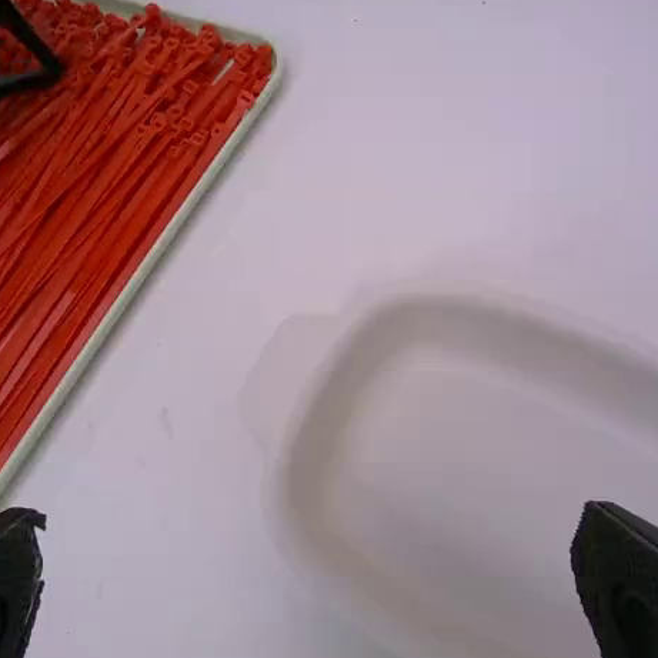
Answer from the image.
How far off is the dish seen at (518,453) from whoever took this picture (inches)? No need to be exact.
10
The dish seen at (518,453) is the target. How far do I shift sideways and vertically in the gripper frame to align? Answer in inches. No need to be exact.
4 right and 3 down
